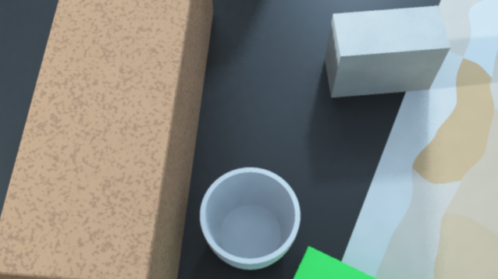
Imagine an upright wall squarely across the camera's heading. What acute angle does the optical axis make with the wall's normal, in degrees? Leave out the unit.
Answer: 65
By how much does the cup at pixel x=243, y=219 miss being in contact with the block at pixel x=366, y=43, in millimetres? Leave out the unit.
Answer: 81
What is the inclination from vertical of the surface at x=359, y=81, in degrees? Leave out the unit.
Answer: 0
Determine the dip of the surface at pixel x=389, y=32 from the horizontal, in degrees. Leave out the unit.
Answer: 0
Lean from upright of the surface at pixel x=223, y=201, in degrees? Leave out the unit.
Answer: 12
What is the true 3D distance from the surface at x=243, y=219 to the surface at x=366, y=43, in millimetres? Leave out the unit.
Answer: 129
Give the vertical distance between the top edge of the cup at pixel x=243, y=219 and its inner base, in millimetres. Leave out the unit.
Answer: 37
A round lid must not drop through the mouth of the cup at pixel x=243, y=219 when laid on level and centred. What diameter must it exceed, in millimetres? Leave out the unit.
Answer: 49
